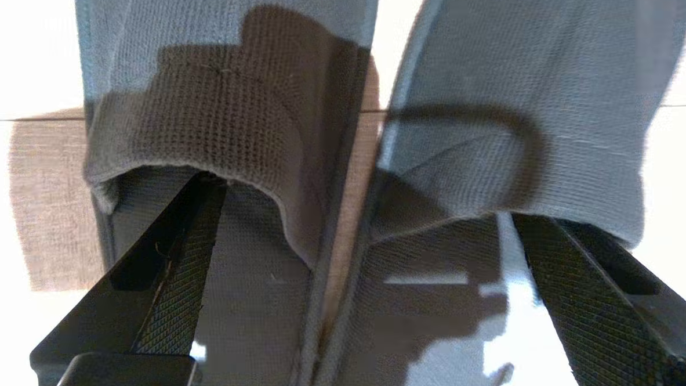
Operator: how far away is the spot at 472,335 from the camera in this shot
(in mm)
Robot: ~168 mm.
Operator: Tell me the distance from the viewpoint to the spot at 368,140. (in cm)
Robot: ~15.2 cm.
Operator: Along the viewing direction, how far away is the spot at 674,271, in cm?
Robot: ~17.8 cm.
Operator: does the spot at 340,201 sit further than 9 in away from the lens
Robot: No.
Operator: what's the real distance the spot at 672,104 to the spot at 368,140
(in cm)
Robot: ~14.0 cm.
